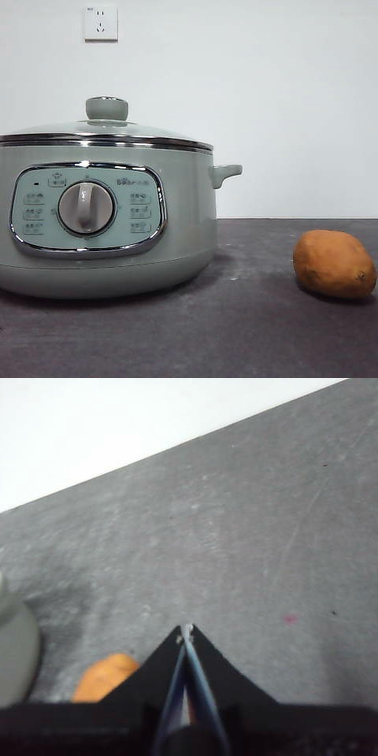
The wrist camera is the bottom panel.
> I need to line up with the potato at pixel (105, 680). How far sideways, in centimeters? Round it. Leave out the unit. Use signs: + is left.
6
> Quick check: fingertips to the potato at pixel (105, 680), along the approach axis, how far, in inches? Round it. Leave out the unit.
4
